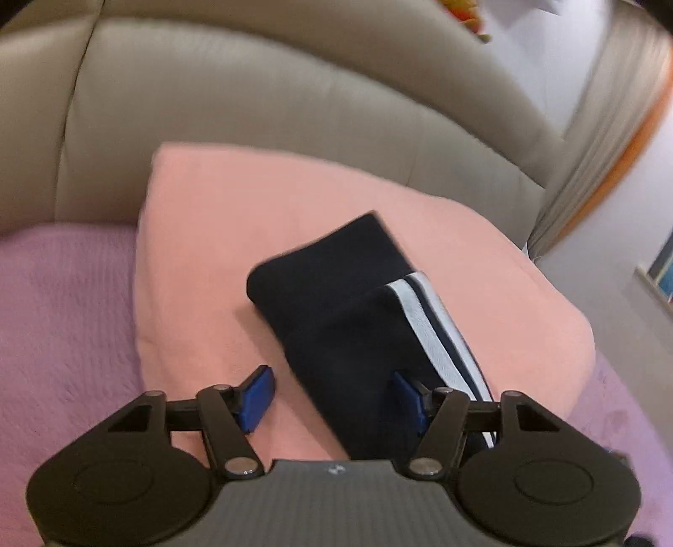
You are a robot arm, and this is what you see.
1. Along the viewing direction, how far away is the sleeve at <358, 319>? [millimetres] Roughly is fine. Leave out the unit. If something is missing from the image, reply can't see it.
160
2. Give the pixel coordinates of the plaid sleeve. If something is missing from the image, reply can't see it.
can't see it
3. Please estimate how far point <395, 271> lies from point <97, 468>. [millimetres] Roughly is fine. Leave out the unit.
169
